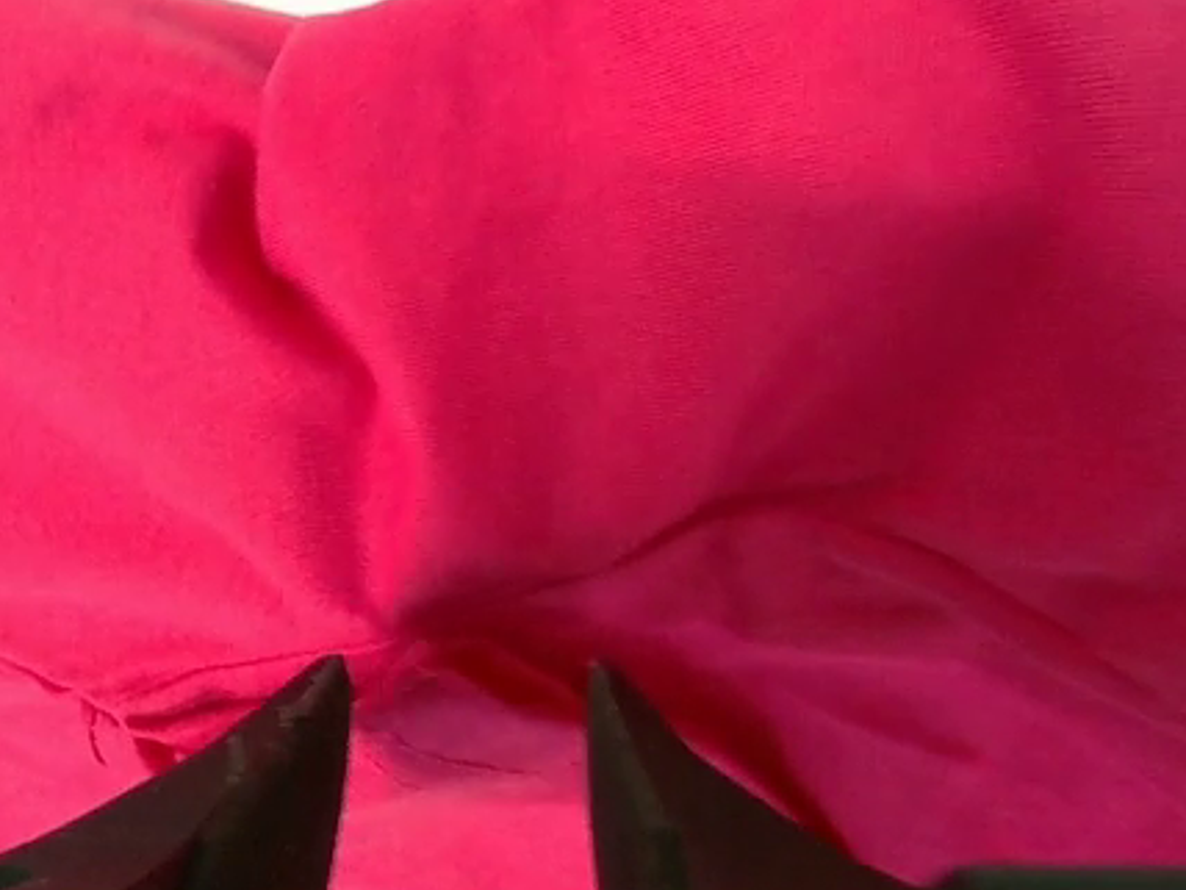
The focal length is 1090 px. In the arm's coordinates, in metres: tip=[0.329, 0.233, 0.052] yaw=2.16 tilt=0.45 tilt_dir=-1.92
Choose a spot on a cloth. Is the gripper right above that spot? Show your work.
Cloth: pixel (818, 317)
Going straight down, the gripper lands at: (498, 623)
Gap right in the picture ≈ 0.040 m
Gap up in the picture ≈ 0.050 m
Picture right, in the arm's axes = (cos(yaw), sin(yaw)) = (cos(2.16), sin(2.16)) = (-0.556, 0.831)
Picture up, in the arm's axes = (-sin(yaw), cos(yaw)) = (-0.831, -0.556)
Move = gap right · picture right + gap up · picture up = 0.040 · (-0.556, 0.831) + 0.050 · (-0.831, -0.556) = (-0.064, 0.005) m
New position = tip + move = (0.329, 0.233) + (-0.064, 0.005) = (0.265, 0.238) m
Distance to move = √((-0.064)² + 0.005²) = 0.064 m
Lined up (within 0.02 m)? 0.064 ≥ 0.02, so no
